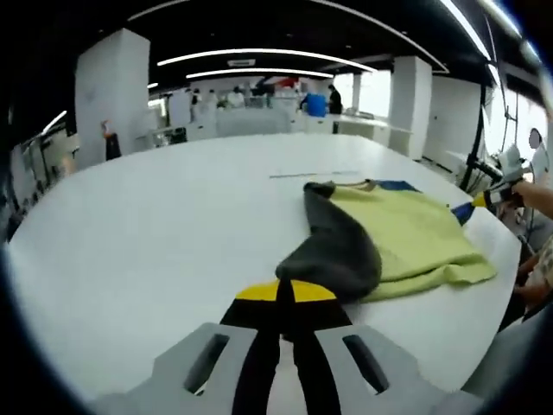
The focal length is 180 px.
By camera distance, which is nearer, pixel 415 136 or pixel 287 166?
pixel 287 166

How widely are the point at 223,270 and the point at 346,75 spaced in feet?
22.18

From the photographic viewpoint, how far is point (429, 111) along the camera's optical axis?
3.09 m

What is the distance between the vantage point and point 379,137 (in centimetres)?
267.2

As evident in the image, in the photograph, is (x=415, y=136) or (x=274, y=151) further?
(x=415, y=136)

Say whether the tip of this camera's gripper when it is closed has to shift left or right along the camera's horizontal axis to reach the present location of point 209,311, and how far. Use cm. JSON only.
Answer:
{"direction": "left", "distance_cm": 8.6}

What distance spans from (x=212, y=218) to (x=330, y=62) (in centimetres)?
643.7

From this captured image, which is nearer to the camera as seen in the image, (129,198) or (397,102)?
(129,198)

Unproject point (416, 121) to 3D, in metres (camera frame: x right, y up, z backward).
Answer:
(2.943, 1.842, -3.008)

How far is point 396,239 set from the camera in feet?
0.92

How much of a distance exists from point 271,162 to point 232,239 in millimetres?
360

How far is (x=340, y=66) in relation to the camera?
14.592 feet

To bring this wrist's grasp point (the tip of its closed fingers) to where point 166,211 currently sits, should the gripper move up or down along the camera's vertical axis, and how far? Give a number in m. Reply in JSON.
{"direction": "up", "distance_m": 0.034}

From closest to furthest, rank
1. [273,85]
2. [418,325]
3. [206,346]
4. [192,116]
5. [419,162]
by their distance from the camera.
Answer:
[206,346] → [418,325] → [192,116] → [419,162] → [273,85]

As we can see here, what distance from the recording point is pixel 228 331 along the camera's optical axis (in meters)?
0.06

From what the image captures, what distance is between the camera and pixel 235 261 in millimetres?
248

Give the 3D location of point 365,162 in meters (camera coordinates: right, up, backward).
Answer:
(0.302, 0.154, -0.629)

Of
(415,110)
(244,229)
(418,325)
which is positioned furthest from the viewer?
(415,110)

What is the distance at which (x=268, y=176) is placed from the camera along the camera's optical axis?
494 mm

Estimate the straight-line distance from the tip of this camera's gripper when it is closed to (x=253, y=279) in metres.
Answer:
0.12

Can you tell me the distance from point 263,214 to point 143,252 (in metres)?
0.24

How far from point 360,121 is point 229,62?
4.54m

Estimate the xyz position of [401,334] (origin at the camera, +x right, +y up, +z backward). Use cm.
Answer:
(13.6, -15.0, -13.9)

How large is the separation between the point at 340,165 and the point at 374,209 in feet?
0.87

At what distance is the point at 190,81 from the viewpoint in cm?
463.1

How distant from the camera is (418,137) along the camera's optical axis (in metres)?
3.22

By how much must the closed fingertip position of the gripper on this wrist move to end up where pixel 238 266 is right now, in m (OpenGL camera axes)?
(-0.062, -0.037, -0.116)
